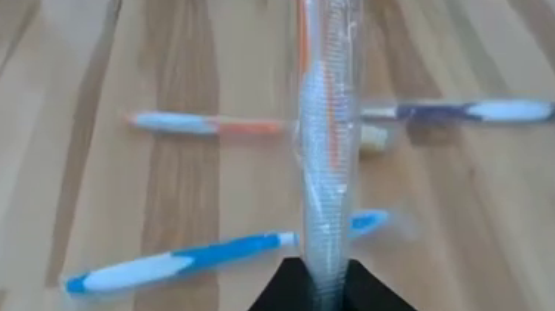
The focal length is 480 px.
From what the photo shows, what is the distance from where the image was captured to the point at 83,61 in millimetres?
395

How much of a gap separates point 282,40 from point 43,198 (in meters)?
0.225

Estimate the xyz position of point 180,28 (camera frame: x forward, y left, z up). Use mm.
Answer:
(424, 84, 109)

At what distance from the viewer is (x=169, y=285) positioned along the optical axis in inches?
10.30

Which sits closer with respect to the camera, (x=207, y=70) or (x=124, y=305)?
(x=124, y=305)

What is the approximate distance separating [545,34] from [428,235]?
24.4 cm

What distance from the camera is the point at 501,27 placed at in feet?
1.391

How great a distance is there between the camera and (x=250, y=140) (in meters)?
0.335

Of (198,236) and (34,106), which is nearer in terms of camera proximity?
(198,236)

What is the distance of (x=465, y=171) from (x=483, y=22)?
17.8 cm

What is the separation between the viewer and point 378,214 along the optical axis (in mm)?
289

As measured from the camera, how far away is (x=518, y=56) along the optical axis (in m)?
0.397

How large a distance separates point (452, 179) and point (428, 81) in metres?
0.097

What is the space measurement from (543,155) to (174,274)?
0.837 feet

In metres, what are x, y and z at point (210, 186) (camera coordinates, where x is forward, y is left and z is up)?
(0.308, 0.043, -0.020)

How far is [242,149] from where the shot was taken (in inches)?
12.99

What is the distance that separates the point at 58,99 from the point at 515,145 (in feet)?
1.092

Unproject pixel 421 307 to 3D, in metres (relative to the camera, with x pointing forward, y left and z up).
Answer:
(0.253, -0.078, -0.082)

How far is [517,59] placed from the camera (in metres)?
0.395

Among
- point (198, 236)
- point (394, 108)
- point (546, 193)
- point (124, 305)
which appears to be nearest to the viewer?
point (124, 305)

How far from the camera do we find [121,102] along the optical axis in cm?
36.1

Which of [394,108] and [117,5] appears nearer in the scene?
[394,108]

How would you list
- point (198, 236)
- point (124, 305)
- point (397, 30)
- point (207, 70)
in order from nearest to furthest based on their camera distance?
point (124, 305)
point (198, 236)
point (207, 70)
point (397, 30)
